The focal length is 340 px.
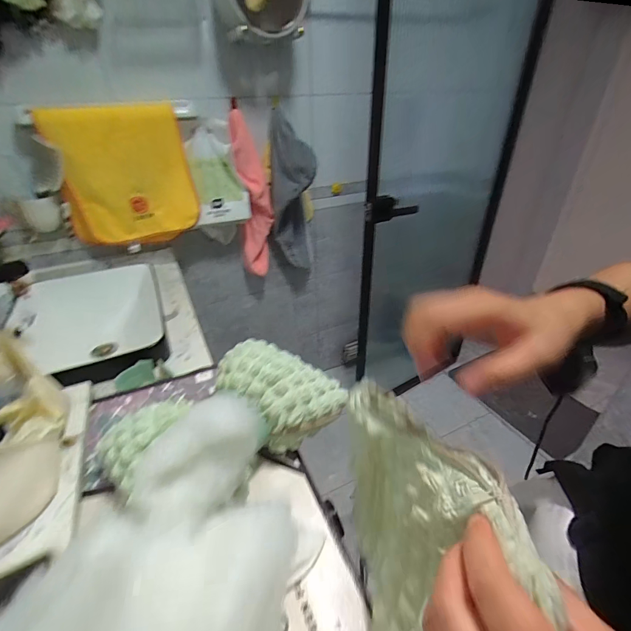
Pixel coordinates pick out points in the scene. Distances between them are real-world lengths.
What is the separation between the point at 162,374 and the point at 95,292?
0.430 metres

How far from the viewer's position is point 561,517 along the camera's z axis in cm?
34.9

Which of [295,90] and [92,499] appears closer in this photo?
[92,499]

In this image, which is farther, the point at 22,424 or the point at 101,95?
the point at 101,95

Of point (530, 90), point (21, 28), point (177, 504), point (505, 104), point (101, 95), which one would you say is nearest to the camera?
point (177, 504)

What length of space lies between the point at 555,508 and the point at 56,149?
3.852ft

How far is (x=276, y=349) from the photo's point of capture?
0.526 meters

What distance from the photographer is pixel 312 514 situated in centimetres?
40.8

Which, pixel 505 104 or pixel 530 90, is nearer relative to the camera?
pixel 530 90

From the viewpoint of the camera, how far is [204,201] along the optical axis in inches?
41.04

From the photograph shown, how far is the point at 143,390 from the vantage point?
0.574m

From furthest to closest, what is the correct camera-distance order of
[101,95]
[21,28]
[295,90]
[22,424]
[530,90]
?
[530,90], [295,90], [101,95], [21,28], [22,424]

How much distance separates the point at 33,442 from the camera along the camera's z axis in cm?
39.5

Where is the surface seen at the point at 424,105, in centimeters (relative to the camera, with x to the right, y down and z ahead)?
(35.2, -68.1, 110.1)

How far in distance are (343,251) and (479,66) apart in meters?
0.808

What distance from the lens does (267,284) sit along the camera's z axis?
141.0 centimetres

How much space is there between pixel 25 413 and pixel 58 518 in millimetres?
132

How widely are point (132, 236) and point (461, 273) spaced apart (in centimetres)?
155.2

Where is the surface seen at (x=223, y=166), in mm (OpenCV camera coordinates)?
(-280, -452, 1033)

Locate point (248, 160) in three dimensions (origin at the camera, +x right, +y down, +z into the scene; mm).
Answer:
(-210, -488, 1072)

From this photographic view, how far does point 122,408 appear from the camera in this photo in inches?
21.35

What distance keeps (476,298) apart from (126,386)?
673 millimetres

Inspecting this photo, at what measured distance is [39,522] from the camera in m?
0.372
